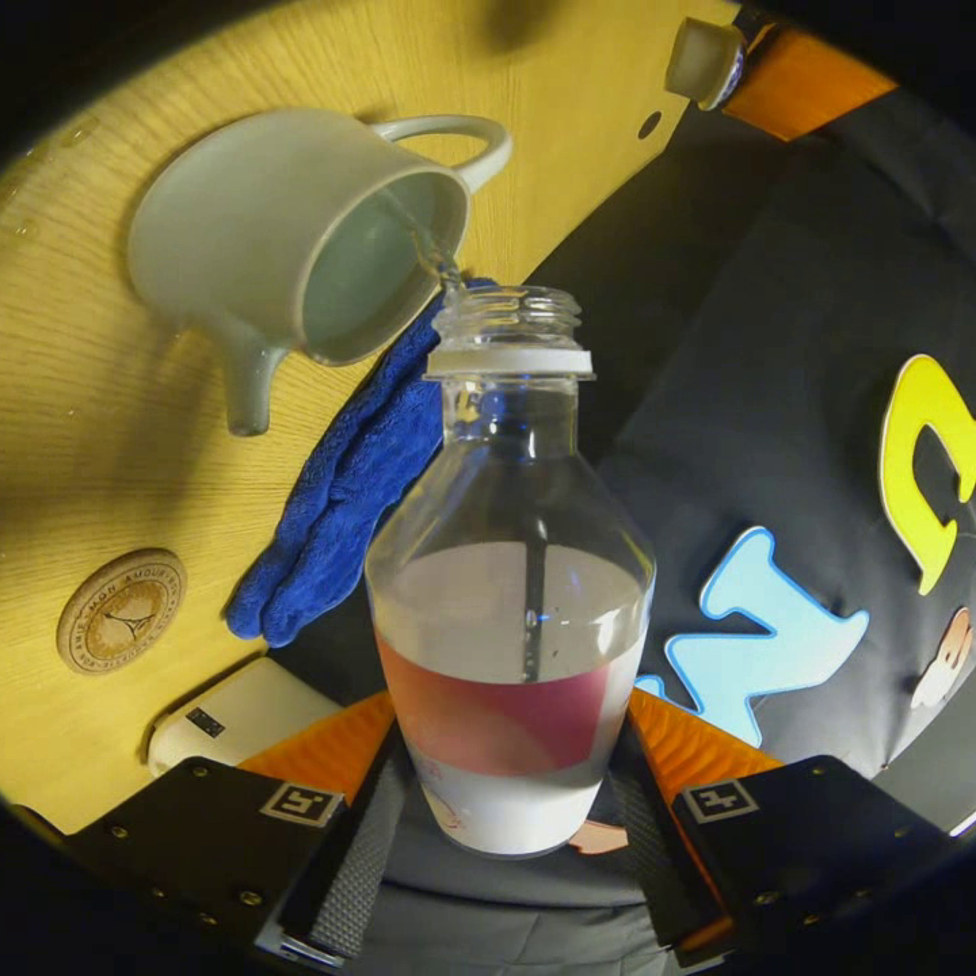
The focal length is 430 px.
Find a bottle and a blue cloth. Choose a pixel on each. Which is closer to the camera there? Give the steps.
Bottle: pixel (507, 557), depth ≈ 7.8 cm
Blue cloth: pixel (283, 594), depth ≈ 28.2 cm
Compare the depths: 7.8 < 28.2
Closer: bottle
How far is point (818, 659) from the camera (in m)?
0.42
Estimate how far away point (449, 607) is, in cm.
7.7
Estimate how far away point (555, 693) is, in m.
0.08
